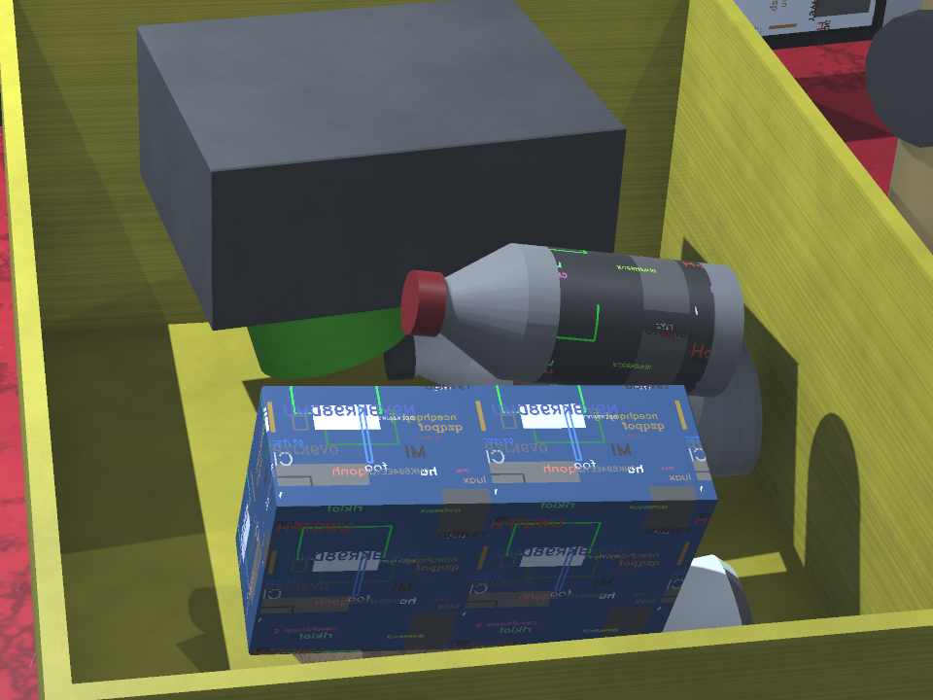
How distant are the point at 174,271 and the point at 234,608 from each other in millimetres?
278

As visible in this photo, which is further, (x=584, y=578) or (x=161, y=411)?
(x=161, y=411)

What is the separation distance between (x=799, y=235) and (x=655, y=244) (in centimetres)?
24.0

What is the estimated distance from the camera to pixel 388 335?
120.8 centimetres

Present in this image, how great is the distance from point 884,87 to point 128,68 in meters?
0.456

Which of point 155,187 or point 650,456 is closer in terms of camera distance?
point 650,456

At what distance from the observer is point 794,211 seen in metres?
1.129

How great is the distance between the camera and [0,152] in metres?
1.504

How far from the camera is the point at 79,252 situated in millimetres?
1280

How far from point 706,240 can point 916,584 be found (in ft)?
1.068

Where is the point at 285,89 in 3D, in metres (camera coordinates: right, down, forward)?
(-0.089, -0.128, 1.092)

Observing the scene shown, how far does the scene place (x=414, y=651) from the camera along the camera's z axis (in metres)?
1.023

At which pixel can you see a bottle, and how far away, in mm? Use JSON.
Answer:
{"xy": [585, 317], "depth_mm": 1010}

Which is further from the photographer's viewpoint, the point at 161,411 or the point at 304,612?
the point at 161,411

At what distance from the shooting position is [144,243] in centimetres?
128.6

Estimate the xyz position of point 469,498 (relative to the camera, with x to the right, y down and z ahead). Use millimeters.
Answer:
(1, 57, 848)

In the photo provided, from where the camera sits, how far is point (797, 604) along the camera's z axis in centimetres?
111.9

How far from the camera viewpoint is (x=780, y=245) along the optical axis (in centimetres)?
115.1
